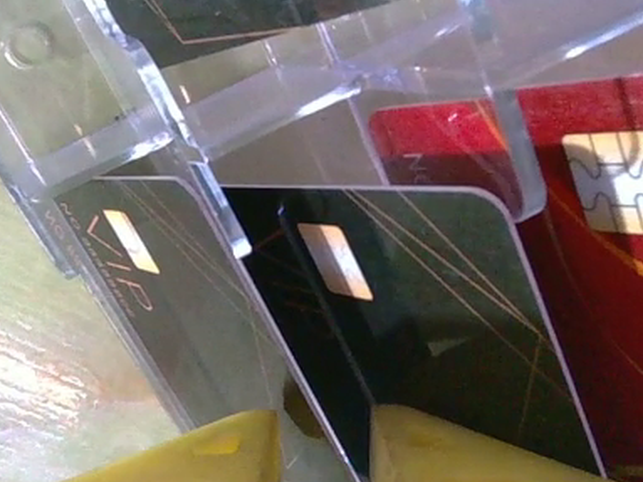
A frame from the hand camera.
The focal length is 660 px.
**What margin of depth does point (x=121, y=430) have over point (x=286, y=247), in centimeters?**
5.2

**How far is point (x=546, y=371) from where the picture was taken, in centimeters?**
6.8

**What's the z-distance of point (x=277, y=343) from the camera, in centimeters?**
8.6

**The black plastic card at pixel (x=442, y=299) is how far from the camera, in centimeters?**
7.2

